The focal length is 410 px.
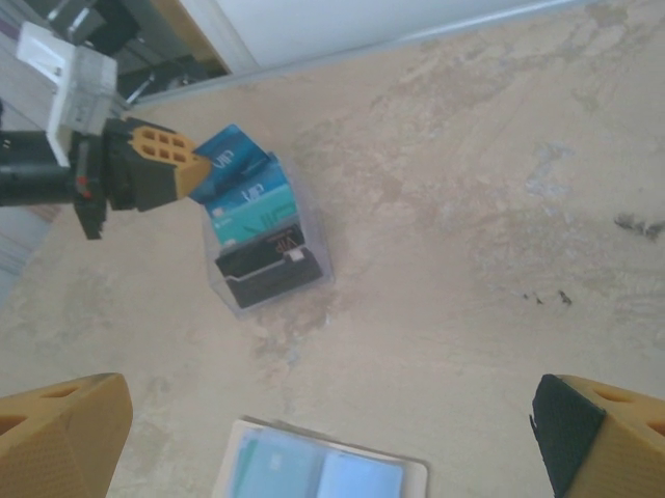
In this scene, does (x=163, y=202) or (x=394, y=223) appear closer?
(x=163, y=202)

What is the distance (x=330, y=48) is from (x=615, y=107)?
1.487 ft

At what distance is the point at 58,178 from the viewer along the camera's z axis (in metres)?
0.299

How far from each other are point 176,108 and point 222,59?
13.6cm

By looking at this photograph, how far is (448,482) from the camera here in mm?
258

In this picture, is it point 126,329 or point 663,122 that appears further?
point 126,329

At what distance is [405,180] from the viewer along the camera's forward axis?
0.400 meters

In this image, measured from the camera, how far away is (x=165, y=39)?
265.9 cm

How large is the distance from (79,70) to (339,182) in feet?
0.826

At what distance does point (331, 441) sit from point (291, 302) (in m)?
0.128

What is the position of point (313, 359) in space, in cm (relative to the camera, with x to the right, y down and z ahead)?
(-1.4, 9.5, 34.3)

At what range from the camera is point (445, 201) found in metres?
0.367

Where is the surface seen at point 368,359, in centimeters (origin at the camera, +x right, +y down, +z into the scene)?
(3.0, 8.9, 32.3)

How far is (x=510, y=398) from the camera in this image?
26.7 cm

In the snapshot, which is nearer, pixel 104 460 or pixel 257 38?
pixel 104 460

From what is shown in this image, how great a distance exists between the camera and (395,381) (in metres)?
0.305

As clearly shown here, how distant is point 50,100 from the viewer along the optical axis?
2.393 ft

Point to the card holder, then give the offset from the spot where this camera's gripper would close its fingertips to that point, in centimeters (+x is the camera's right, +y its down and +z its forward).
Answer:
(322, 479), offset (-0.6, 13.0, 19.2)
